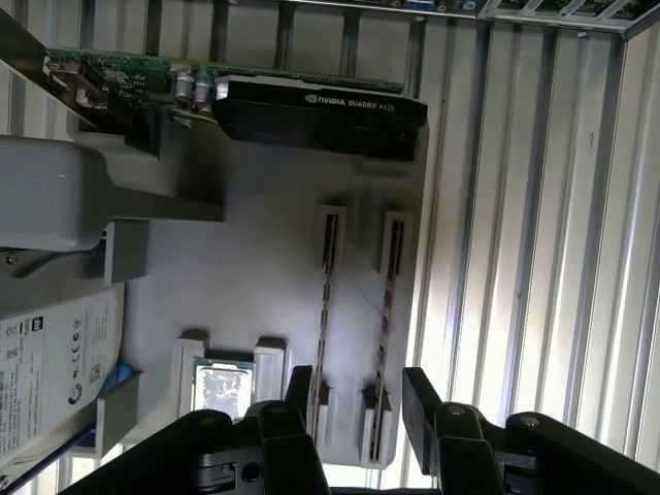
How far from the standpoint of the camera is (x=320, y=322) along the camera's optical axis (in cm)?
24.4

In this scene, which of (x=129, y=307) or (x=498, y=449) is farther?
(x=129, y=307)

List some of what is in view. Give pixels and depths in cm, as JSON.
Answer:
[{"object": "ram", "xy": [389, 310], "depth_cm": 24.1}, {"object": "gray holder", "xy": [259, 259], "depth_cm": 24.1}]

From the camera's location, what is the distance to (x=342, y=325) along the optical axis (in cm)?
24.4

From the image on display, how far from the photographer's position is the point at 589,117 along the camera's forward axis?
0.241 metres

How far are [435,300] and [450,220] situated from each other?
0.162ft

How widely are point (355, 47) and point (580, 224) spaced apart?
17.2 cm

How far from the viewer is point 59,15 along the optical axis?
0.788 feet

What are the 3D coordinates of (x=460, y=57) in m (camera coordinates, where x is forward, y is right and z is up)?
(0.238, 0.076, 0.115)

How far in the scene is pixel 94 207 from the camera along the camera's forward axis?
0.376 ft

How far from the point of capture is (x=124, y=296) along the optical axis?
0.794 ft

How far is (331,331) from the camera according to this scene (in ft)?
0.802

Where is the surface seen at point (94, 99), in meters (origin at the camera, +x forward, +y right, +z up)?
(0.184, -0.108, 0.069)

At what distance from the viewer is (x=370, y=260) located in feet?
0.790

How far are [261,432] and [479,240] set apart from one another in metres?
0.189

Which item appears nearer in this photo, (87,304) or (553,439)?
(553,439)

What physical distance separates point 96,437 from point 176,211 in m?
0.130

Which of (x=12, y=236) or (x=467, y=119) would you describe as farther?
(x=467, y=119)
